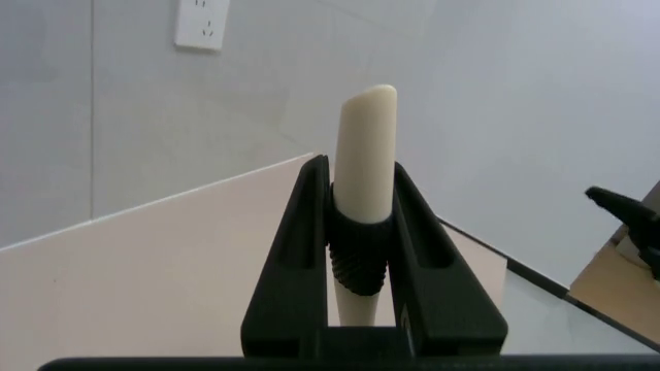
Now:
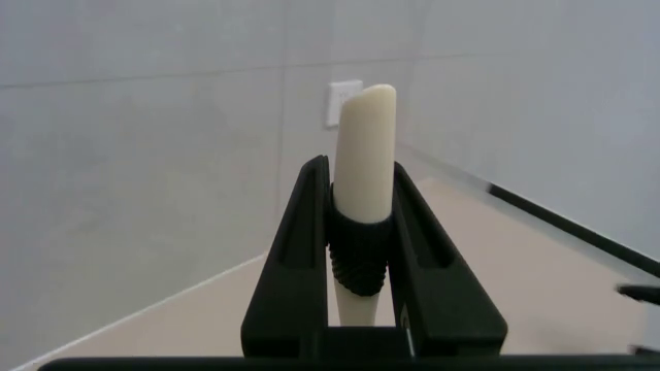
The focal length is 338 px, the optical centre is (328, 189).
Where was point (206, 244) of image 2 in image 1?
out of view
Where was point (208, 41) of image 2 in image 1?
out of view
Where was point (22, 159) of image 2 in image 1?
out of view
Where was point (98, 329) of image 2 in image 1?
out of view
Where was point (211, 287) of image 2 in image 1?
out of view
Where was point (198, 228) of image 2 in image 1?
out of view
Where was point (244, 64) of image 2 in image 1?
out of view
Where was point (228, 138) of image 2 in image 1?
out of view
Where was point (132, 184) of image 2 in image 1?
out of view
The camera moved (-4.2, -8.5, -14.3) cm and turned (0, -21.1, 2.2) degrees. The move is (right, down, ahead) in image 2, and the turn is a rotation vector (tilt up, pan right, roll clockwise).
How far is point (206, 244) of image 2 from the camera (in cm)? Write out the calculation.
In image 1: out of view, so can't triangulate
Depth ≈ 58.1 cm
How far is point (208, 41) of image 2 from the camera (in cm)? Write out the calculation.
In image 1: out of view, so can't triangulate
Depth ≈ 44.0 cm
